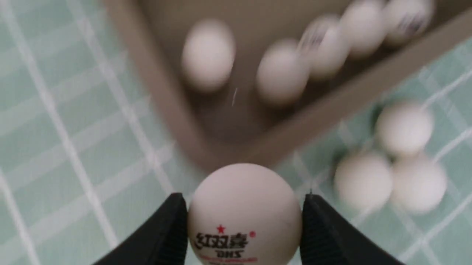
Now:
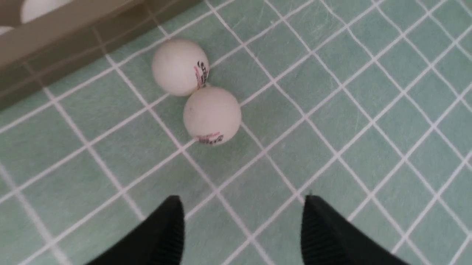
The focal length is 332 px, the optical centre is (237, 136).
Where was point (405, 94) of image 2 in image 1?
out of view
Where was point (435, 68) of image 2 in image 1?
out of view
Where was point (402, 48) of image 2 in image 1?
out of view
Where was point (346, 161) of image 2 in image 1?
out of view
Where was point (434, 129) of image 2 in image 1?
out of view
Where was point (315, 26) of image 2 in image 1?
out of view
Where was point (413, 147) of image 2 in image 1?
out of view
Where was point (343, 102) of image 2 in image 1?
out of view
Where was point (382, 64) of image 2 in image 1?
out of view
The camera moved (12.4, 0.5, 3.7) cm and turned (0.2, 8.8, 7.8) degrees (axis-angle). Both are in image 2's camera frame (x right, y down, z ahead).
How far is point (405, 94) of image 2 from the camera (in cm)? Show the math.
Same point in image 1: out of view, so can't triangulate
Estimated depth ≈ 30.5 cm
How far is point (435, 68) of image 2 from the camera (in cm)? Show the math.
Same point in image 1: out of view, so can't triangulate
Estimated depth ≈ 32.4 cm
